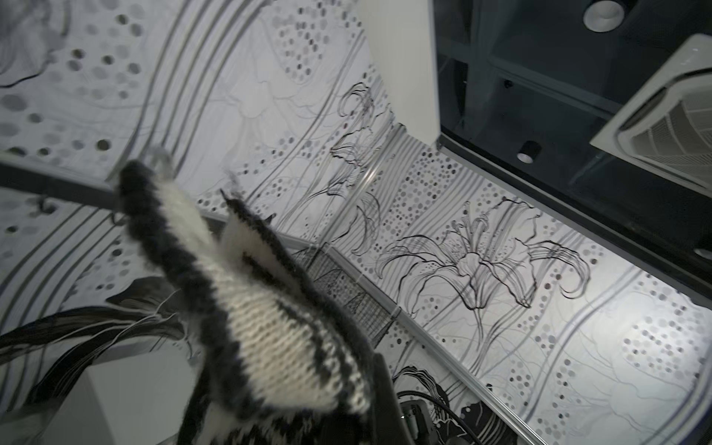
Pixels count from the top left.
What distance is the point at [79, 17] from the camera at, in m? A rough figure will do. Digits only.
0.27
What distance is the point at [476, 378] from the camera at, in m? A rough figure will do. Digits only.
0.74
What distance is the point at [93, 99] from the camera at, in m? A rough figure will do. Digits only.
0.31
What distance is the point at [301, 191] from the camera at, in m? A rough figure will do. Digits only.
0.69
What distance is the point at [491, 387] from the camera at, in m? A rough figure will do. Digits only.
0.73
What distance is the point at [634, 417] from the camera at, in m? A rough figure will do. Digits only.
0.64
